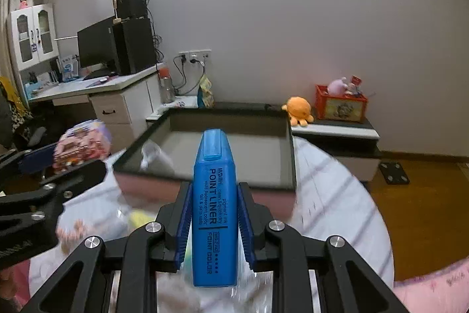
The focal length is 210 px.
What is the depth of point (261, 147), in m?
0.407
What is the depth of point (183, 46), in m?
1.374
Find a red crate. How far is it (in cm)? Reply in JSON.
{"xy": [340, 105], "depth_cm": 105.4}
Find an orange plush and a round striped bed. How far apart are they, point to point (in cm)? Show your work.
Orange plush: pixel (297, 109), depth ≈ 107.5 cm
Round striped bed: pixel (337, 202), depth ≈ 25.6 cm
Gap in the image plane ≈ 38.8 cm
Depth gap = 107.5 - 25.6 = 81.9 cm
Total distance = √(gap in the image plane² + depth gap²) = √(38.8² + 81.9²) = 90.6 cm
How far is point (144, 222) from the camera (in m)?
0.256
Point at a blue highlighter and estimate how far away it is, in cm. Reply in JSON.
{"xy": [216, 209], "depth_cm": 9.8}
